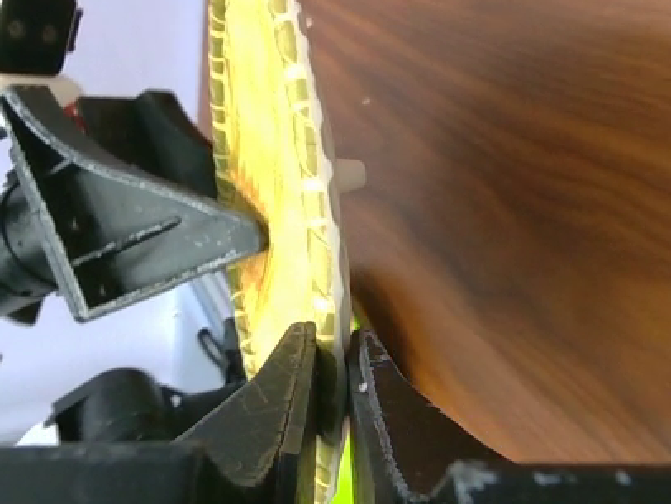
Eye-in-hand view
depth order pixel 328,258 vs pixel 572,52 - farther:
pixel 572,52
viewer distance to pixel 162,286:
10.3 inches
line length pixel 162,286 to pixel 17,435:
25.1 inches
